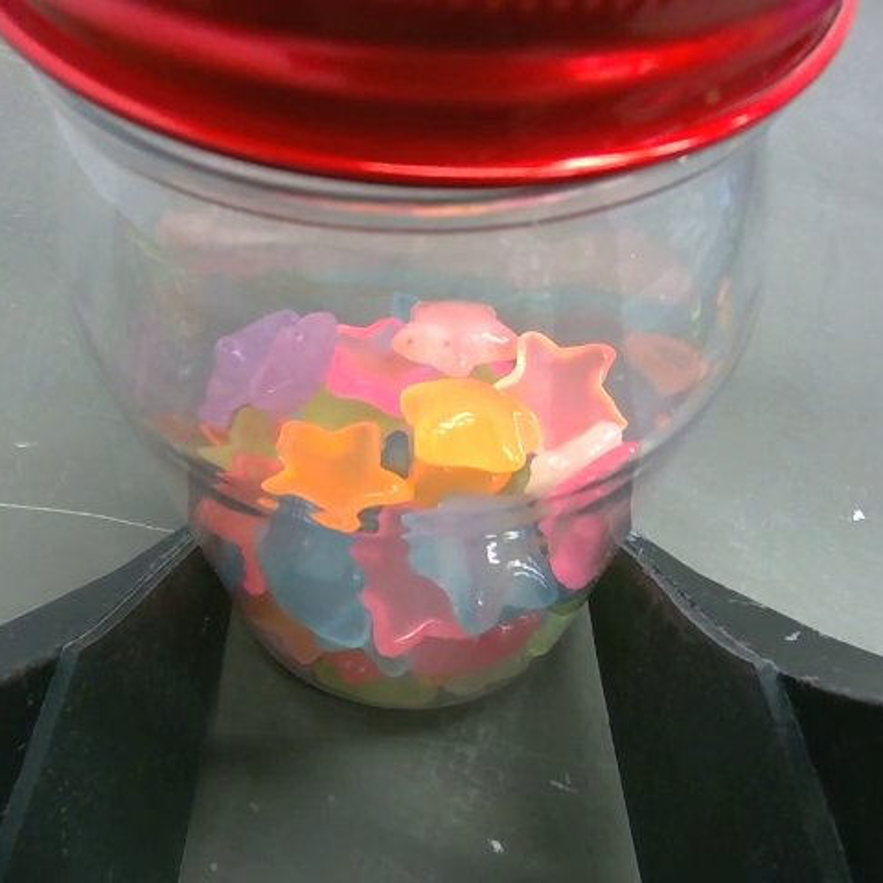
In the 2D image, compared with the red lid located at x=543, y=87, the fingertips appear lower.
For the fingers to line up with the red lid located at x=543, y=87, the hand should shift 4.2 cm right.
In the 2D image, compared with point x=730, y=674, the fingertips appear higher.
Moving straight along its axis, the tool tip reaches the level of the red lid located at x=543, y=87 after 15.0 cm.
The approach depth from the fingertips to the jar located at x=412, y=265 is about 8.2 cm.
